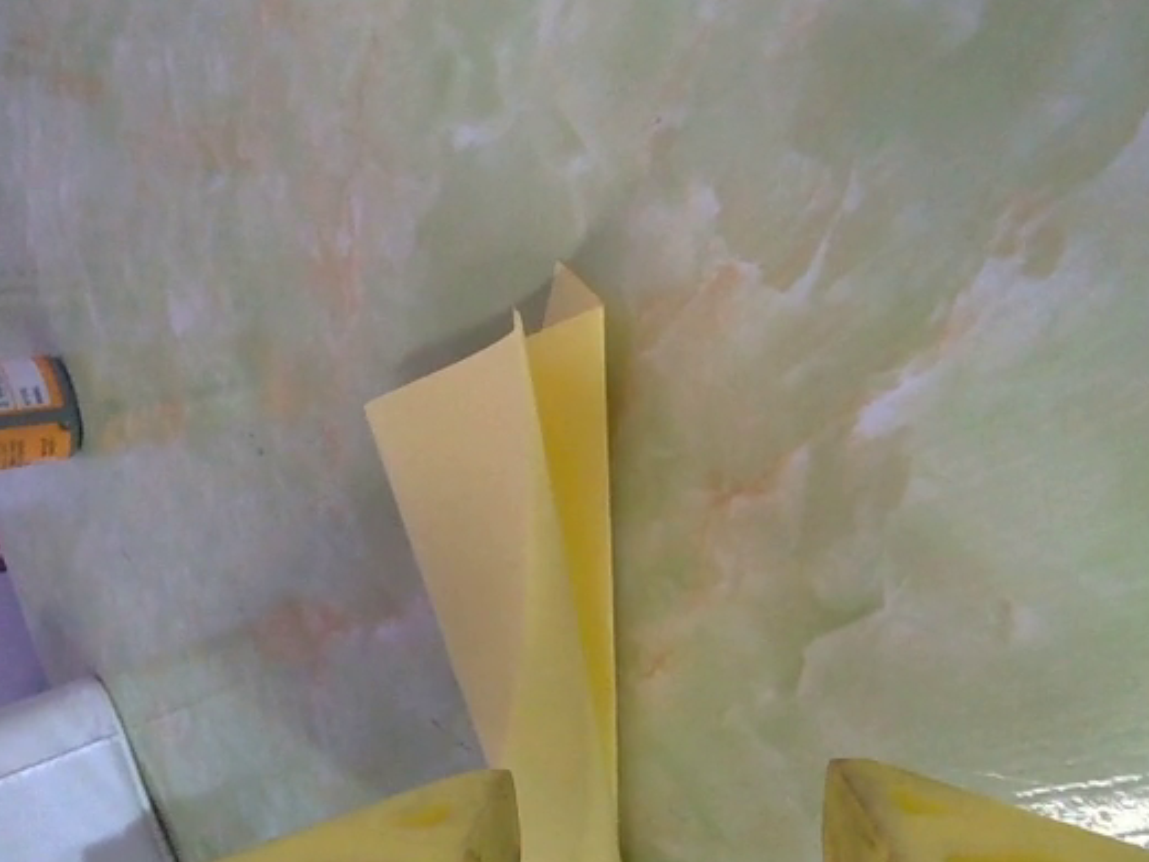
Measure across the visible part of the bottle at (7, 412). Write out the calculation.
Actual size ≈ 5.0 cm
Opposite edges: (1, 361), (15, 466)
Size in the image = √((15 − 1)² + (466 − 361)²) = 106 px
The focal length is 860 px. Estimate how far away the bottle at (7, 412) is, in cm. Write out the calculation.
Distance = focal length × actual size / size in the image = 860 × 5.0 / 106 = 40.6 cm
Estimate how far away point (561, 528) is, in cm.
17.8
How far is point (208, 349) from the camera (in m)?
0.296
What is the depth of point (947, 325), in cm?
12.1
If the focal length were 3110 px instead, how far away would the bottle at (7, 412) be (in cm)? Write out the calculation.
Distance = focal length × actual size / size in the image = 3110 × 5.0 / 106 = 146.7 cm
